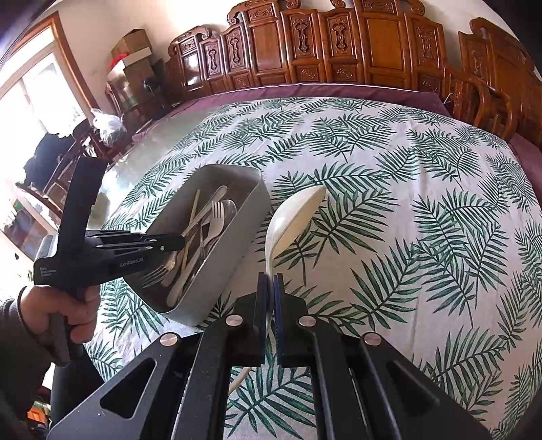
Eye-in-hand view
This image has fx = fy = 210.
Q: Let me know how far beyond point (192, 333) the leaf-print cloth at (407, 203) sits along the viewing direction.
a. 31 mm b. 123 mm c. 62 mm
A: a.
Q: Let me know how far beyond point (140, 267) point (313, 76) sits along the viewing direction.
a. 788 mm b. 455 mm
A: a.
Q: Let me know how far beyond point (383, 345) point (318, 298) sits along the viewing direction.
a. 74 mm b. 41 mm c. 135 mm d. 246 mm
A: c.
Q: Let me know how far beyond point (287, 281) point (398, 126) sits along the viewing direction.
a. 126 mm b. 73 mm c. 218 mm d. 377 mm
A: a.
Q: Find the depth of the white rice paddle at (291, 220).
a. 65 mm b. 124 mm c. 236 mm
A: b.
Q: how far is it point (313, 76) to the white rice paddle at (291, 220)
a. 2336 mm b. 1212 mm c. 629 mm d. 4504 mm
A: b.
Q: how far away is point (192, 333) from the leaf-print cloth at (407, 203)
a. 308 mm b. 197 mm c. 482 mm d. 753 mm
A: a.
